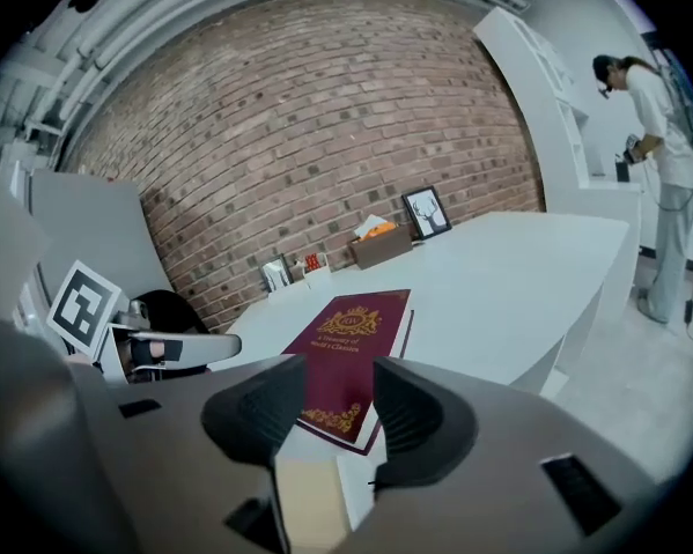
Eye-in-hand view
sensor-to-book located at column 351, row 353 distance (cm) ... 19
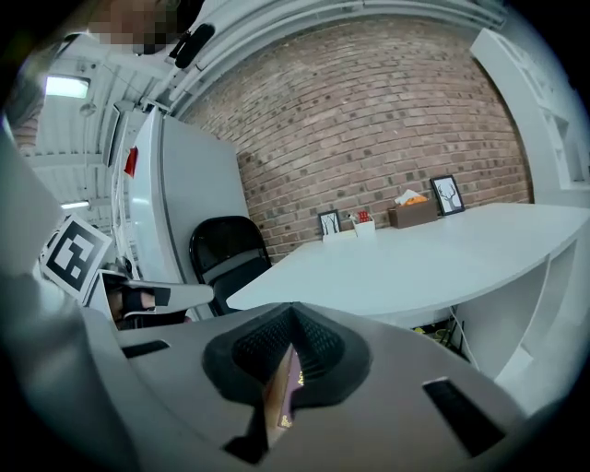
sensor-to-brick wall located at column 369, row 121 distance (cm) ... 56
